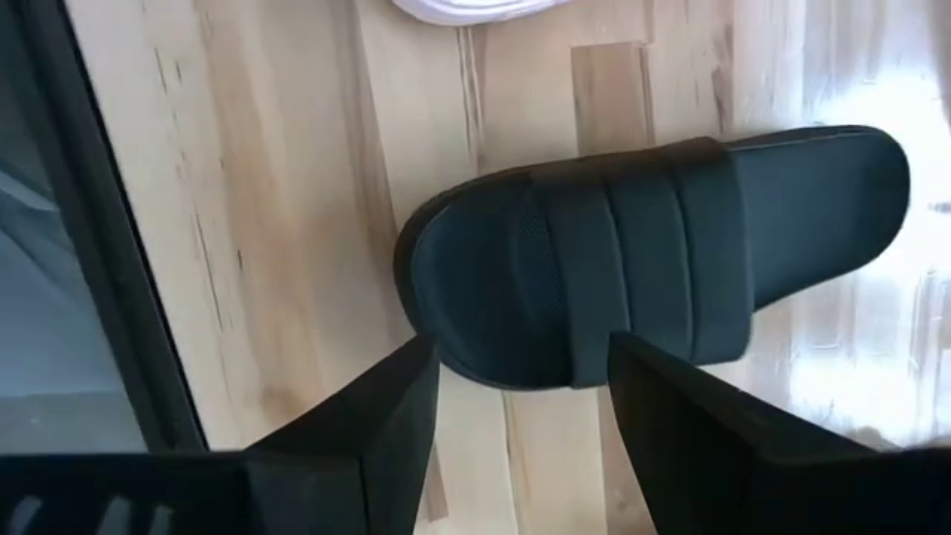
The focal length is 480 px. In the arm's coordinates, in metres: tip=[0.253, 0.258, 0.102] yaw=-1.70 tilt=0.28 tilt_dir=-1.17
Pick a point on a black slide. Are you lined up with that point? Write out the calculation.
Black slide: pixel (639, 260)
Where the gripper would land: (464, 273)
Gap right in the image ≈ 0.062 m
Gap up in the image ≈ 0.007 m
Image right, in the arm's axes = (cos(yaw), sin(yaw)) = (cos(-1.70), sin(-1.70)) = (-0.129, -0.992)
Image up, in the arm's axes = (-sin(yaw), cos(yaw)) = (0.992, -0.129)
Move = gap right × image right + gap up × image up = 0.062 × (-0.129, -0.992) + 0.007 × (0.992, -0.129) = (-0.001, -0.062) m
Target = tip + move = (0.253, 0.258) + (-0.001, -0.062) = (0.252, 0.196) m
Length of the move = √((-0.001)² + (-0.062)²) = 0.062 m
Lined up (within 0.02 m)? 0.062 ≥ 0.02, so no
